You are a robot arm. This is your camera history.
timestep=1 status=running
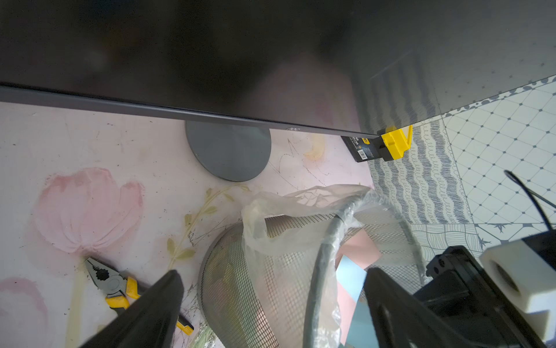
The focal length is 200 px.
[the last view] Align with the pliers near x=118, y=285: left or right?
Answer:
left
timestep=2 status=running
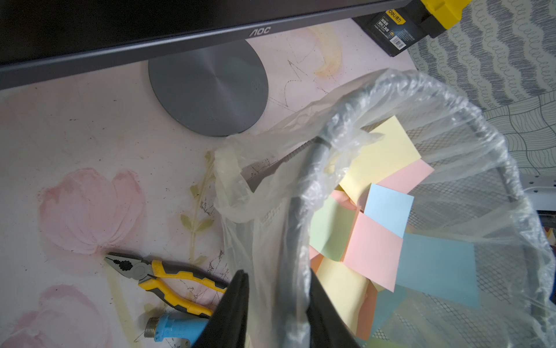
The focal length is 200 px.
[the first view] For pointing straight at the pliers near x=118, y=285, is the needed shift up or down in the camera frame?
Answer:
down
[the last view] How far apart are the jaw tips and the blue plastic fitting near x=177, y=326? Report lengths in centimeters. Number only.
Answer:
25.0
